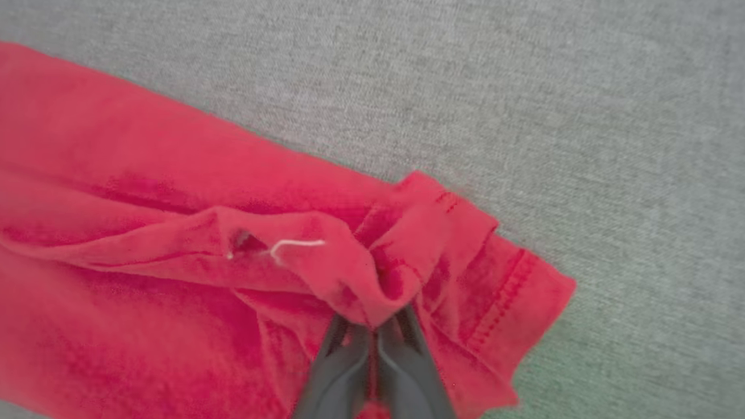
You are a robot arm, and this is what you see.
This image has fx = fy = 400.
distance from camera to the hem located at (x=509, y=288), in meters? Relative to the camera, the hem located at (x=509, y=288) sits at a depth of 0.113 meters.
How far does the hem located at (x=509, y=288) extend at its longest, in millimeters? Measured end to end, the hem located at (x=509, y=288) is approximately 34 millimeters.
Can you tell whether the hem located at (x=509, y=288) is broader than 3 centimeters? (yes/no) no
